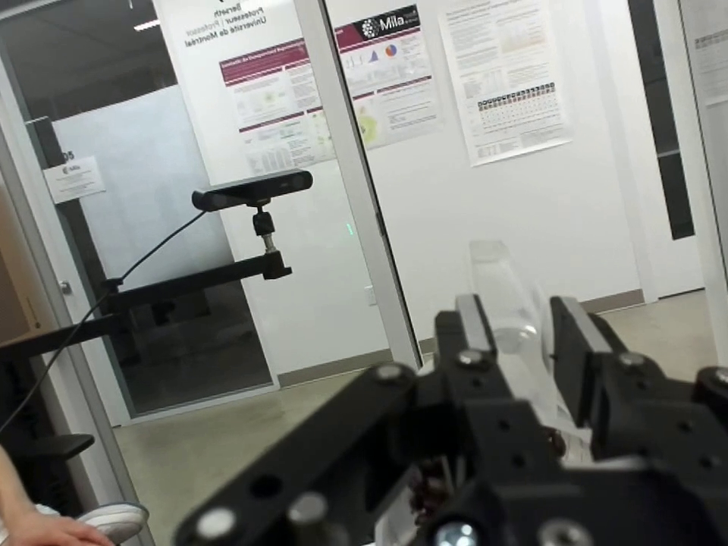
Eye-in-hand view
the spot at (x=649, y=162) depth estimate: 2786 millimeters
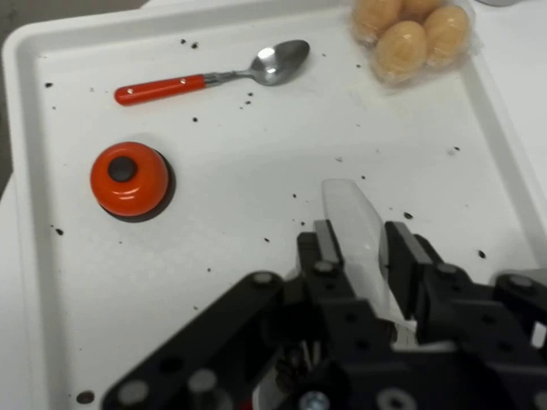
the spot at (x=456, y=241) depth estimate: 376 millimeters
